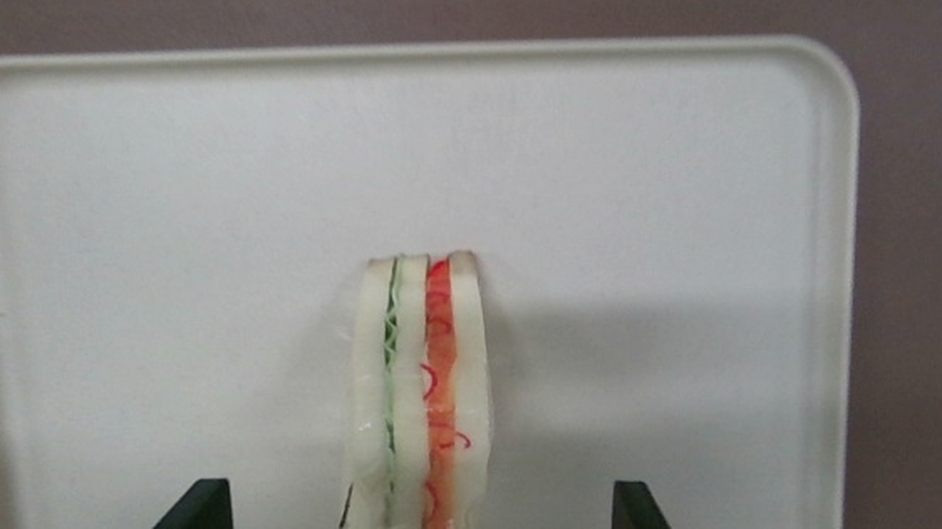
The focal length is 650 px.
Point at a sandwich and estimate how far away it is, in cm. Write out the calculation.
Pixel: (419, 459)
Edges: (346, 461), (486, 465)
Apparent size = sqrt((486 - 346)^2 + (465 - 461)^2) = 140 px
Real size ≈ 4.9 cm
Depth = focal length * real size / apparent size = 650 * 4.9 / 140 = 22.8 cm
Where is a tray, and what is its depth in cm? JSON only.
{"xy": [134, 292], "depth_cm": 27.3}
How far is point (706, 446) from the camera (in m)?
0.30
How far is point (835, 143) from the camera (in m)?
0.28
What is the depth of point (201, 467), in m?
0.28
